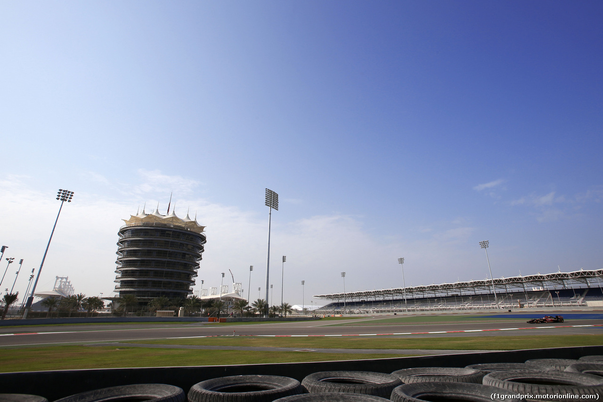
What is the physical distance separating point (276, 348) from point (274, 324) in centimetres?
3228

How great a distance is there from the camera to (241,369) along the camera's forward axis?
263 inches

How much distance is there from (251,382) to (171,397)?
167cm

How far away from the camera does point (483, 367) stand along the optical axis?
280 inches

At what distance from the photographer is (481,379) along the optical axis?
624cm

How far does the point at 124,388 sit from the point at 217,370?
189 centimetres

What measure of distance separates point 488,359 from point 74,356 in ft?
42.6

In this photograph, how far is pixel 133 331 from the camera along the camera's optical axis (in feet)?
87.4

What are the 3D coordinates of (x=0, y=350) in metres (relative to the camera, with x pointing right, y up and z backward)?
(-12.13, -6.03, -12.09)

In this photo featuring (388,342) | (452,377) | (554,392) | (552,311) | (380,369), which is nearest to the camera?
(554,392)

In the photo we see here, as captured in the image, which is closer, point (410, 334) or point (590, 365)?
point (590, 365)

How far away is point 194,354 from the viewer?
35.1 feet

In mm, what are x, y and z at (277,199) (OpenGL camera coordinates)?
(-6363, 494, -78750)

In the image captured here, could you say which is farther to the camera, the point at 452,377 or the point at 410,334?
the point at 410,334

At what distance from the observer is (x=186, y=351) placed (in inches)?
462

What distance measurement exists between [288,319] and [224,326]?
35365mm

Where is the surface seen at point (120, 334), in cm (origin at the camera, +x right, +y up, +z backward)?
(-1341, -989, -2228)

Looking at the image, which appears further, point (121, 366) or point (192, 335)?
point (192, 335)

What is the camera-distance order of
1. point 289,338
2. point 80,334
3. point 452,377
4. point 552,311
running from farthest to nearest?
1. point 552,311
2. point 80,334
3. point 289,338
4. point 452,377

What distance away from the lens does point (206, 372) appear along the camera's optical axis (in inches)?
256

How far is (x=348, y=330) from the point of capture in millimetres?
27953

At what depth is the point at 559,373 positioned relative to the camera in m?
5.77

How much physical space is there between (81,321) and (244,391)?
2068 inches
